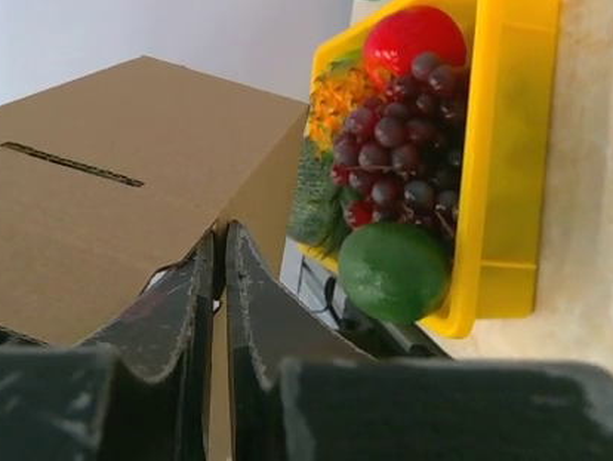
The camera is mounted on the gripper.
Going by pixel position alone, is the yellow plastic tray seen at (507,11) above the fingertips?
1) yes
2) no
1) yes
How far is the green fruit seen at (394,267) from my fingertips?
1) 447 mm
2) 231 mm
2) 231 mm
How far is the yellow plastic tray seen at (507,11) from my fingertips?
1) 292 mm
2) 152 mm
1) 292 mm
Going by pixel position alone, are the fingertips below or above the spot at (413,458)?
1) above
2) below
1) above
